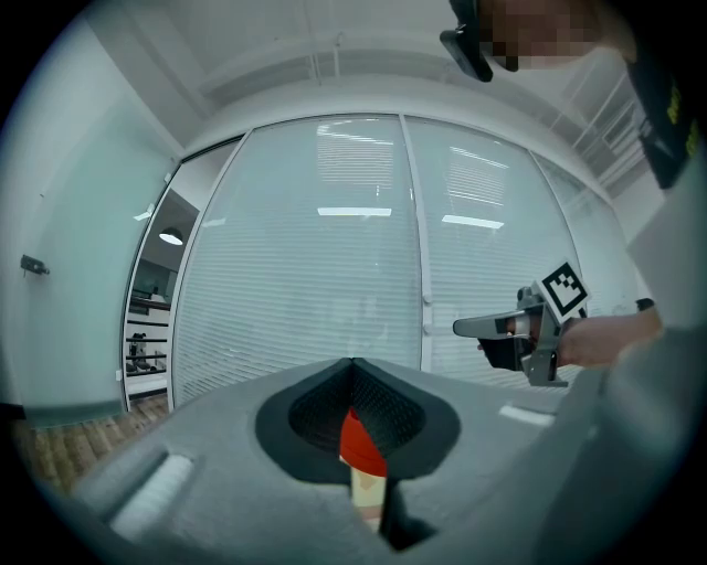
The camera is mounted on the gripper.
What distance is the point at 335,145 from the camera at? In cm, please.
Close to 75.0 cm.
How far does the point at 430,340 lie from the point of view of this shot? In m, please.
About 0.487 m.
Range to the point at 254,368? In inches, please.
Roughly 20.0 in from the viewpoint.
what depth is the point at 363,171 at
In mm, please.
It's roughly 689 mm from the lens.
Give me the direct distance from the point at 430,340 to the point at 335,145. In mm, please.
Best guess: 1019 mm.
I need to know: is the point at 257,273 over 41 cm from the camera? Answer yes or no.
yes
